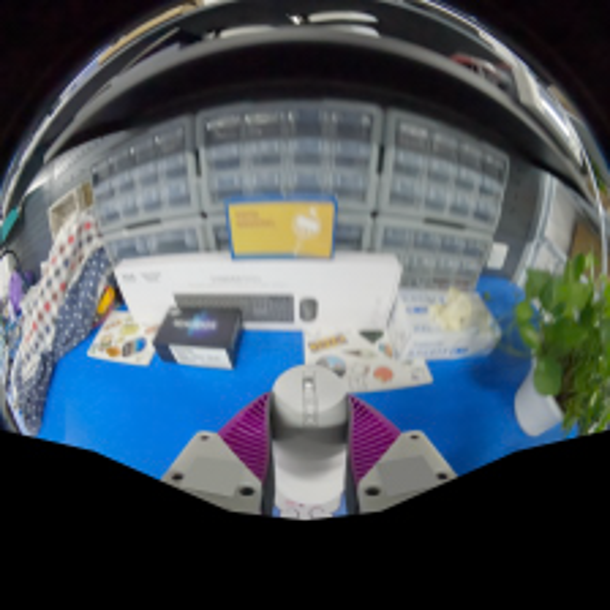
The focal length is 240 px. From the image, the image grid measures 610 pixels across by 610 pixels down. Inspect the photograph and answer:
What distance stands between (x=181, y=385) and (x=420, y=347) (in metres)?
0.392

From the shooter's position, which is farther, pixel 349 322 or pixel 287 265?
pixel 349 322

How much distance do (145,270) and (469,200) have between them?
1.971ft

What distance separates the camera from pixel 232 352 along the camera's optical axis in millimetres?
352

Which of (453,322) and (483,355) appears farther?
(483,355)

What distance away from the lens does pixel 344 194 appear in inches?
13.49

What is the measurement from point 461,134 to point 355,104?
187mm

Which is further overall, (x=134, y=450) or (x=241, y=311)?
(x=241, y=311)

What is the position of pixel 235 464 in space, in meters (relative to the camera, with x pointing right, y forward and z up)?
(-0.028, 0.076, -0.064)

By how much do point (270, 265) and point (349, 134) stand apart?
23.4 centimetres

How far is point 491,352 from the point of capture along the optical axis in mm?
374

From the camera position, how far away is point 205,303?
0.393 meters

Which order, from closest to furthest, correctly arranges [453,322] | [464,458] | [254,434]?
[254,434] → [464,458] → [453,322]

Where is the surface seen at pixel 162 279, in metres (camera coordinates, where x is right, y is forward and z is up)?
(-0.252, 0.363, 0.044)

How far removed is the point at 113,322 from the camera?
1.404 ft

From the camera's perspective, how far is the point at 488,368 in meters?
0.344

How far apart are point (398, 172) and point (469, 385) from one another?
375 millimetres

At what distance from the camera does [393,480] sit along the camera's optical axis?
64mm

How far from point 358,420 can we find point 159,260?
16.24 inches

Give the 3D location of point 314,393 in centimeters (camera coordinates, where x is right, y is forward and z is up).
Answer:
(0.5, 13.5, -5.3)

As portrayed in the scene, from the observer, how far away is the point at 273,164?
0.314 meters

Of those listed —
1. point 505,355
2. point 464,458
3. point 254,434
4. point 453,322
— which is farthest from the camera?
point 505,355

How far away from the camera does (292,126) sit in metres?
0.273
